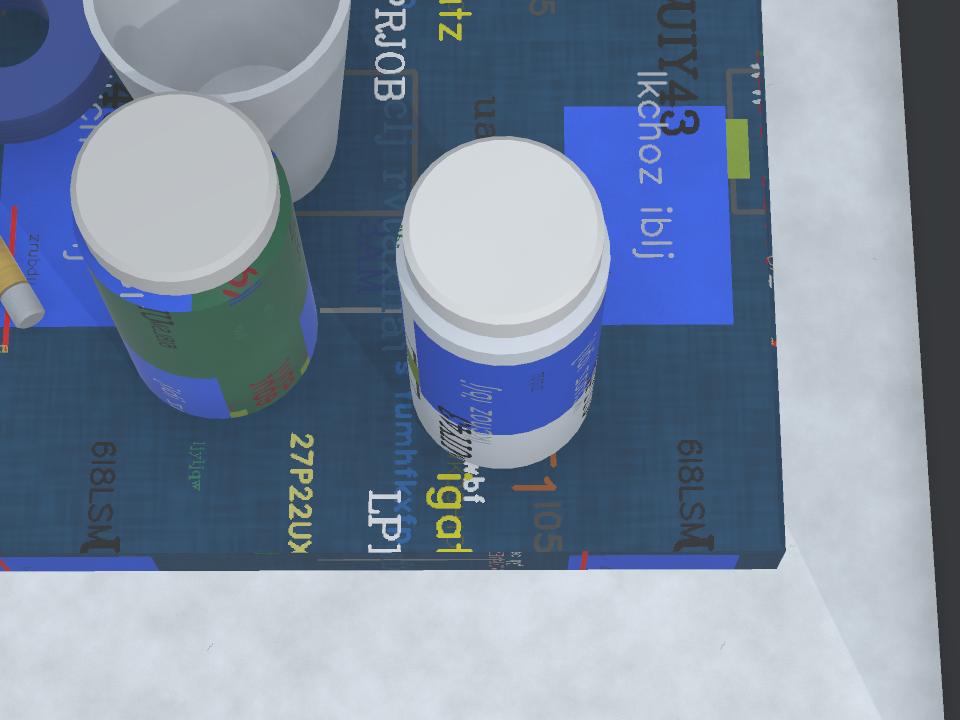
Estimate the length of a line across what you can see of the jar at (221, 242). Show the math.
Physical size ≈ 6.2 cm
Edges: (103, 299), (293, 208)
Apparent size = √((293 − 103)² + (299 − 208)²) = 211 px
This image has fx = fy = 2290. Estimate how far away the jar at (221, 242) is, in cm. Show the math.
Depth = focal length × physical size / apparent size = 2290 × 6.2 / 211 = 67.3 cm
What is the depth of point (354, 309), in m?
0.768
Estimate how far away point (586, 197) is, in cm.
62.5
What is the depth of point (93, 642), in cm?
165.3
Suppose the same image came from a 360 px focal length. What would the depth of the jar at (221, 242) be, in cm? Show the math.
Depth = focal length × physical size / apparent size = 360 × 6.2 / 211 = 10.6 cm
